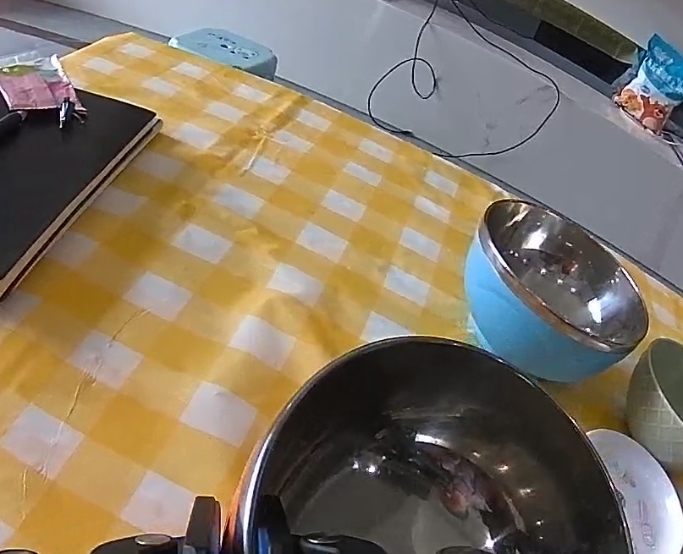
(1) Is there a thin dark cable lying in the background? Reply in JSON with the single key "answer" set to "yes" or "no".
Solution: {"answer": "yes"}
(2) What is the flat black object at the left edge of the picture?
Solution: It is a black notebook.
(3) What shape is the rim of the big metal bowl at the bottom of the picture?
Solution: The rim of the bowl is round.
(4) Which is nearer to the camera, would you say: the point at (609, 387) or the yellow checked tablecloth seen at (39, 390)?
Solution: yellow checked tablecloth seen at (39, 390)
(5) Find the depth of the point at (510, 282). Report lengths in centimeters. Roughly is fine.
Solution: 33
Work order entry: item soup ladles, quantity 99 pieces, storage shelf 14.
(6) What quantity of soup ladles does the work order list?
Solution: The work order lists 99 pieces.
(7) Which one's nearer, the point at (500, 347) or the point at (186, 156)?
Solution: point at (500, 347)
(8) quick q: the large steel bowl seen at (437, 474) under 44 cm from the cam?
Solution: yes
